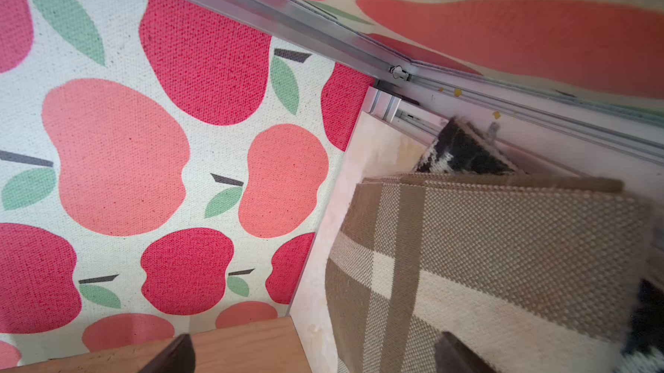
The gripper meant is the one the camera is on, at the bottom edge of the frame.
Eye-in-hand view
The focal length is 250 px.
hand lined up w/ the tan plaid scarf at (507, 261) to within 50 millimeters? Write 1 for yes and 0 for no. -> 0
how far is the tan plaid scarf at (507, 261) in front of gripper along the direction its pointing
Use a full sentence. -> Along the tool axis, the tan plaid scarf at (507, 261) sits beyond the tool tip by 43 millimeters.
